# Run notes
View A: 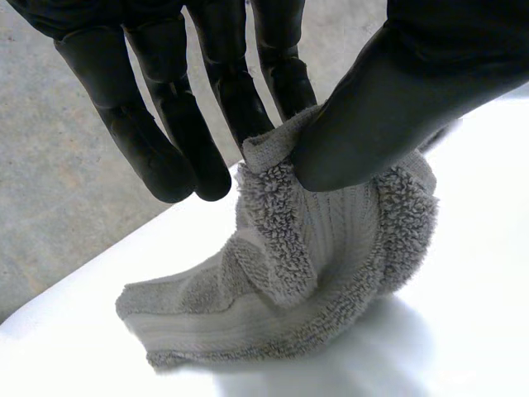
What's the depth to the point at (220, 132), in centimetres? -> 68.4
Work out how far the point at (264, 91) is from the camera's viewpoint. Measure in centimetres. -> 70.5
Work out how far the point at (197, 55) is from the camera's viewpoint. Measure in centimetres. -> 63.4
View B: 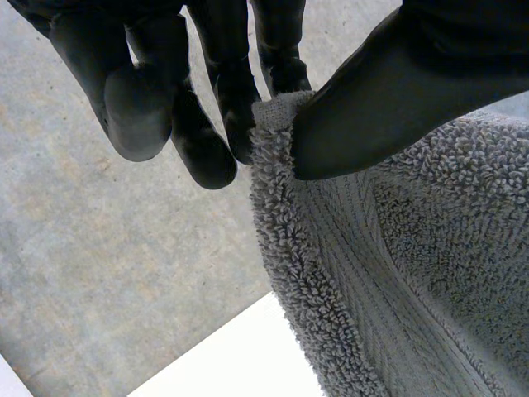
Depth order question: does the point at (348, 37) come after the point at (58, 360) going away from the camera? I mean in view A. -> yep
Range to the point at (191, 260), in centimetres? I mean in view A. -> 40.5
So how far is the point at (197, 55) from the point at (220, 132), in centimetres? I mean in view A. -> 15.4
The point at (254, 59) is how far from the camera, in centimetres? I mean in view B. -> 73.2
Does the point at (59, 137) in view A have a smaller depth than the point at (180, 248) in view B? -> yep
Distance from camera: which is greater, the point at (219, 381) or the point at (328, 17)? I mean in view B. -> point at (328, 17)
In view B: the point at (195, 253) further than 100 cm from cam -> nope
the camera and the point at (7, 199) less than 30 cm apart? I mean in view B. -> nope
